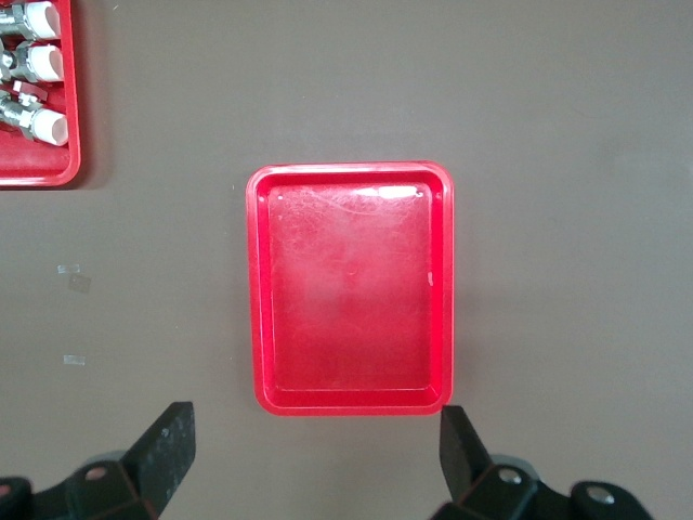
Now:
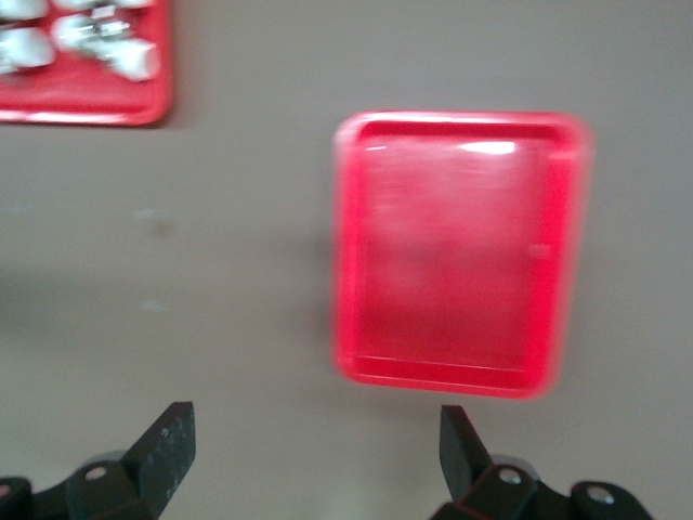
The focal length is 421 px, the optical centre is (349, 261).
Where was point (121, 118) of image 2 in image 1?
[37, 180]
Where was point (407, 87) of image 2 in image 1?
[303, 144]
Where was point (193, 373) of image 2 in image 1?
[117, 426]
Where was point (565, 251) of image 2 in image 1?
[450, 277]
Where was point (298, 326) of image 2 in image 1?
[220, 367]
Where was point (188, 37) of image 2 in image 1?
[102, 106]
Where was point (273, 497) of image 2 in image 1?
out of view
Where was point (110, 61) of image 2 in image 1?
[24, 129]
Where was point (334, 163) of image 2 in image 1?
[243, 212]
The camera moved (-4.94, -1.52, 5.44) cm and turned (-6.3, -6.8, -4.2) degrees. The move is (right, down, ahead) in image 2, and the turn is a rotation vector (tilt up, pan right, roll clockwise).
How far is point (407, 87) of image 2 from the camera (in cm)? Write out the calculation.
Match in image 1: (303, 144)
Lens distortion: small
Corrected for the turn = (303, 144) rotated by (6.3, 6.8, 4.2) degrees = (363, 92)
Disparity in x = 363 - 407 = -44 px
Pixels from centre = 363 - 349 = 14 px
Depth = (focal length × move right - pixels from centre × move ahead) / disparity = (421 × (-4.94) - 14 × 5.44) / (-44) = (-2079.74 - 76.16) / (-44) = -2155.9 / (-44) = 49.0 cm
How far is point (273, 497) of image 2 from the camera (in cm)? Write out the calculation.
Match in image 1: out of view, so can't triangulate
Depth by eye ≈ 63.6 cm
